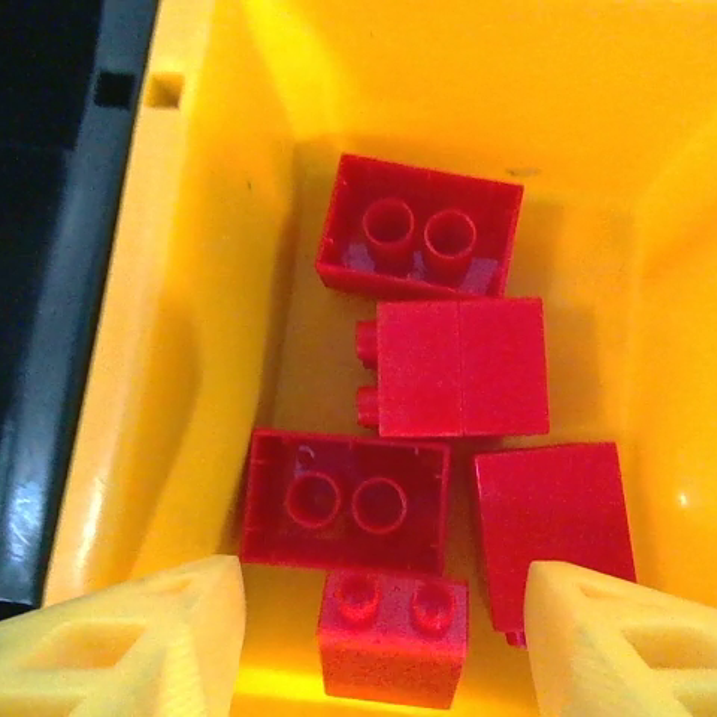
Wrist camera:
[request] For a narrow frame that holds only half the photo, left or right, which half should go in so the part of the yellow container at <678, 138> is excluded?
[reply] left
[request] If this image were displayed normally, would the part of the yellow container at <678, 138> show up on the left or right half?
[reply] right
